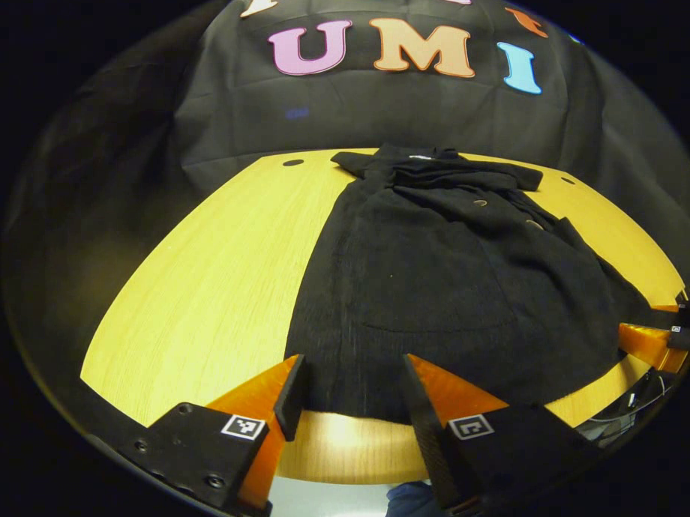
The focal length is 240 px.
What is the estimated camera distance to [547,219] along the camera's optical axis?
229mm

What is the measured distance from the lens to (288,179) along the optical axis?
408 mm

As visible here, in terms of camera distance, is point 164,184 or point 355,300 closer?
point 355,300

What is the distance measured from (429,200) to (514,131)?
0.697 metres

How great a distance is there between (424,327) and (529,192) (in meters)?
0.389

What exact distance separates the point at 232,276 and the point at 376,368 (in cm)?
15.5

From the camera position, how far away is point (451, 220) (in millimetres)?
228

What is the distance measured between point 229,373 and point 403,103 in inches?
33.62

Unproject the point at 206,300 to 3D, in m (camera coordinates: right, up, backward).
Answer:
(-0.121, -0.041, -0.179)

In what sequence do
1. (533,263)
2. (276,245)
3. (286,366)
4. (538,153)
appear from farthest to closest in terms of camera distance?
(538,153)
(276,245)
(533,263)
(286,366)

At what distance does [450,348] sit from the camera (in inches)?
4.92

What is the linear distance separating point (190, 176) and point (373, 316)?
970mm

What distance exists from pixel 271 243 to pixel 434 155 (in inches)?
16.32

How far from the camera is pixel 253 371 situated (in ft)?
0.423

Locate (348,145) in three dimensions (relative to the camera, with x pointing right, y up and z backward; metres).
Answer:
(0.007, 0.432, -0.718)

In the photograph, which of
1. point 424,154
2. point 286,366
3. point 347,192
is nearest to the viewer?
point 286,366

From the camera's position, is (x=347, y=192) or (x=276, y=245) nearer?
(x=276, y=245)

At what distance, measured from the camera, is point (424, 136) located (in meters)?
0.667

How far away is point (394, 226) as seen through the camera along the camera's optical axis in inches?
9.05

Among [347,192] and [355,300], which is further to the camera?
[347,192]

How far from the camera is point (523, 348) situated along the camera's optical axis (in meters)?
0.111

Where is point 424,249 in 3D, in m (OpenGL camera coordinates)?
(0.068, 0.009, -0.195)

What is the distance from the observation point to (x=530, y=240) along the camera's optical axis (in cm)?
16.2
